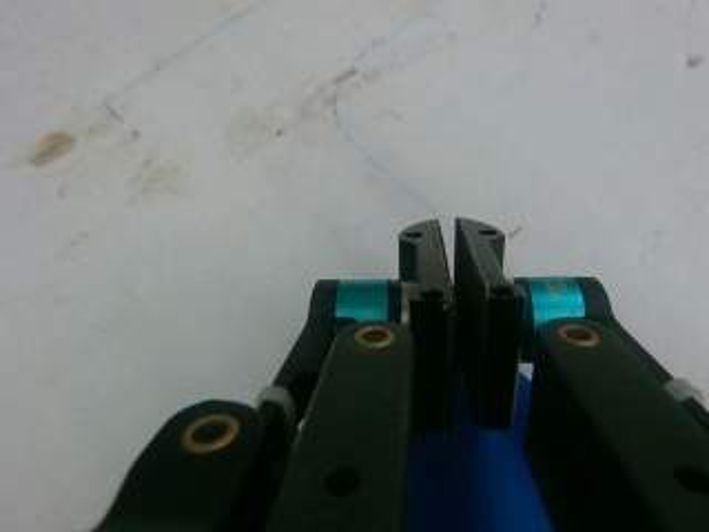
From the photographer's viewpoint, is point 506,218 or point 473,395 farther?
point 506,218

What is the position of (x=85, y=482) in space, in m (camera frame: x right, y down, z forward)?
(-0.068, 0.055, 0.128)

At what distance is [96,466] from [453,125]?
14.6 cm

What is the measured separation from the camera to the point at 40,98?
0.19 m

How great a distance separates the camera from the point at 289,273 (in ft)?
0.48

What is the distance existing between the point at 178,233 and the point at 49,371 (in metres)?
0.05

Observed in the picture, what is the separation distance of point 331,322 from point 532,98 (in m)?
0.12

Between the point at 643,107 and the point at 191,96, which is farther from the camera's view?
the point at 191,96

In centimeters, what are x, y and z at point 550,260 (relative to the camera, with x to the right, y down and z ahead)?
(5.8, -0.2, 13.8)

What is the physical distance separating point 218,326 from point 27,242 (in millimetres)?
72

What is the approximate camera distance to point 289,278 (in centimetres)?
14.6

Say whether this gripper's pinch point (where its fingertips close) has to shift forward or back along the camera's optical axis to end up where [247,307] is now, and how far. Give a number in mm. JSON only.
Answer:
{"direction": "forward", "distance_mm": 32}

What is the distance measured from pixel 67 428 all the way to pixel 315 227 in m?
0.09

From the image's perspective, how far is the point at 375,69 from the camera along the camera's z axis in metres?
0.18

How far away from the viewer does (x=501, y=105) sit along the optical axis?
0.17 meters

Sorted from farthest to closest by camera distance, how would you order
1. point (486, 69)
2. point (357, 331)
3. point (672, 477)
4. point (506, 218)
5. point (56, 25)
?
point (56, 25) → point (486, 69) → point (506, 218) → point (357, 331) → point (672, 477)

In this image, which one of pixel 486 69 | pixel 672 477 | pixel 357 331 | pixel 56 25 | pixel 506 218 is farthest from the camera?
pixel 56 25

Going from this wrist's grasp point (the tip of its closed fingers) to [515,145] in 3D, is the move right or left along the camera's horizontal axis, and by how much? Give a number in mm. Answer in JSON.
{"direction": "right", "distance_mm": 35}

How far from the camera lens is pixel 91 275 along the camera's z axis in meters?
0.15

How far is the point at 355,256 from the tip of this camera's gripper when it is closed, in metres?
0.04

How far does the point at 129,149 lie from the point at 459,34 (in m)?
0.13

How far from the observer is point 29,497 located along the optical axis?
0.420 feet

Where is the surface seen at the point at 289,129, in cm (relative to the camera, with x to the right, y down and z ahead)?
(-2.2, -4.8, 17.1)

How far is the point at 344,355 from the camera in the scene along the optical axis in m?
0.07

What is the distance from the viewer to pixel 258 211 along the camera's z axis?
157mm

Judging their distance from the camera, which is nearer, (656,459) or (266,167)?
(656,459)

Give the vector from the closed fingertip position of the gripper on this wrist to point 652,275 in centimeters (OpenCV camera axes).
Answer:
(6.7, -0.3, 2.1)
